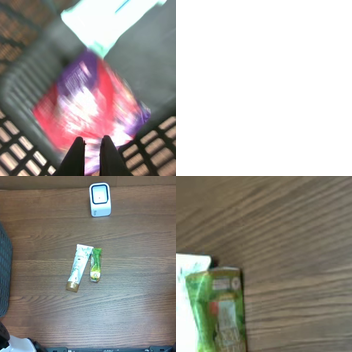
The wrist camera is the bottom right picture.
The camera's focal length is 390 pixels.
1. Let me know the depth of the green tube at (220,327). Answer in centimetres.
Maybe 45.3 cm.
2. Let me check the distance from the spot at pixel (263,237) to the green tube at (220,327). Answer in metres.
About 0.115 m.
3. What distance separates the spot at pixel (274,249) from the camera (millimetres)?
I'd say 466 mm.
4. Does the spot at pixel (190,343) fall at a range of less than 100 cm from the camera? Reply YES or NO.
YES
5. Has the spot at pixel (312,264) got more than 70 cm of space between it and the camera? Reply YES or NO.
NO
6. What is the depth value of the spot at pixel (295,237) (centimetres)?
The depth is 44.8 cm.
